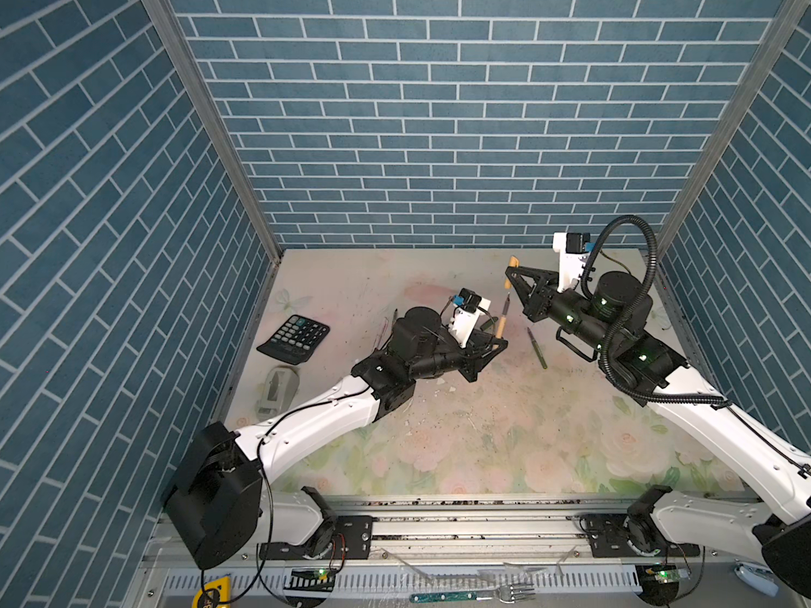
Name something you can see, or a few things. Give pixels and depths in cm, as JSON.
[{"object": "green pen", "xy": [542, 360], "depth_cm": 99.4}, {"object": "black calculator", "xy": [293, 342], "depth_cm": 100.6}]
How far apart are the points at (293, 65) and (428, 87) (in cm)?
28.7
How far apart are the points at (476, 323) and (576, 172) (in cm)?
60.7
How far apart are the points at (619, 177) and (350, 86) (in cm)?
71.1
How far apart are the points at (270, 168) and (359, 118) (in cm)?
29.2
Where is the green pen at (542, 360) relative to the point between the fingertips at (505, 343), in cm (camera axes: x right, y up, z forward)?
12.6, -7.6, 25.6
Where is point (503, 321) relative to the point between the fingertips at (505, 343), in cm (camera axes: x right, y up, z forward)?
-0.6, 4.4, -2.3
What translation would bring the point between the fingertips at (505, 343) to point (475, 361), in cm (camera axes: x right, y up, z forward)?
-6.1, -1.7, -8.1
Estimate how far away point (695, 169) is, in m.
1.049
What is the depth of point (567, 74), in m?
0.868
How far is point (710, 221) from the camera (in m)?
1.031
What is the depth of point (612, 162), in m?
1.036
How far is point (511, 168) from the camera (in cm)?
105.0
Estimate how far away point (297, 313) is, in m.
1.096
